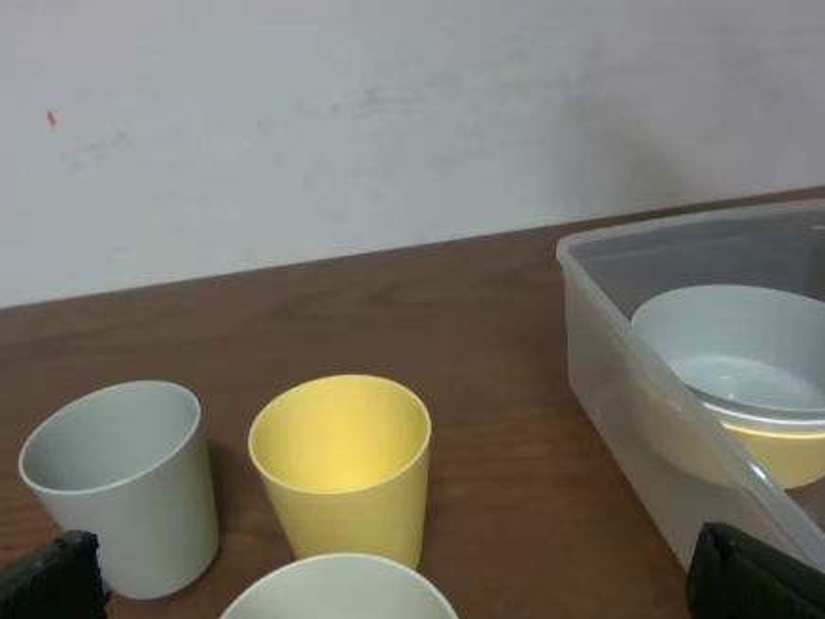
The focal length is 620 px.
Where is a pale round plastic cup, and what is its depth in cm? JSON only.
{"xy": [78, 451], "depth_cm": 29.1}
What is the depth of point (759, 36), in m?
0.534
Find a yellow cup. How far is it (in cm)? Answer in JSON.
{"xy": [337, 438], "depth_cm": 30.0}
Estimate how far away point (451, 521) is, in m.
0.316
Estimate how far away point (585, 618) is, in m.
0.264
